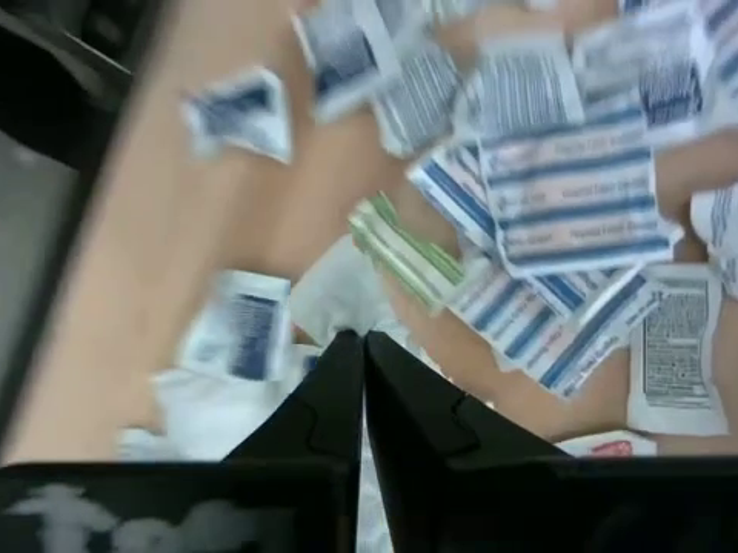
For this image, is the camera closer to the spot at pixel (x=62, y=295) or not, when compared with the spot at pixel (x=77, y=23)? No
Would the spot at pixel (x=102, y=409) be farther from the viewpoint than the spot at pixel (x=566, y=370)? Yes
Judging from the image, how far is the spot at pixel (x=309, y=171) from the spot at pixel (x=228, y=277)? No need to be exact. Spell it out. Sixty-one millimetres
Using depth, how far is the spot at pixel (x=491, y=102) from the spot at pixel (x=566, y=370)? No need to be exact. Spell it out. One hundred eight millimetres
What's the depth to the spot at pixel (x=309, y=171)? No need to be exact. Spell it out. Two hundred twenty-two millimetres
